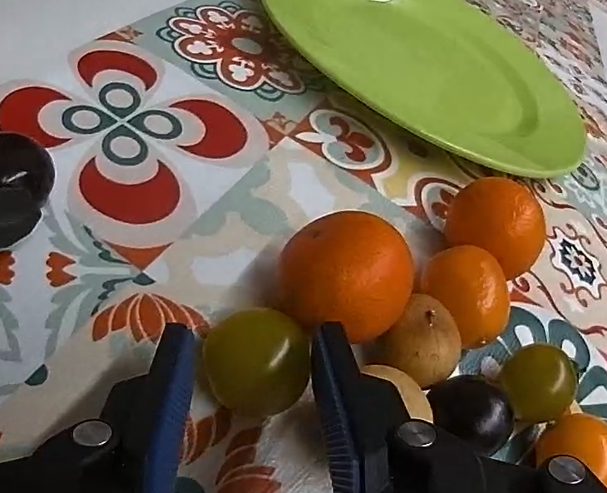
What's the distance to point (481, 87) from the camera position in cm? 29.9
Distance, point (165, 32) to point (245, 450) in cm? 19.5
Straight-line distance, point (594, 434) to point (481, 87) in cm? 22.7
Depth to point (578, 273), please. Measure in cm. 22.7
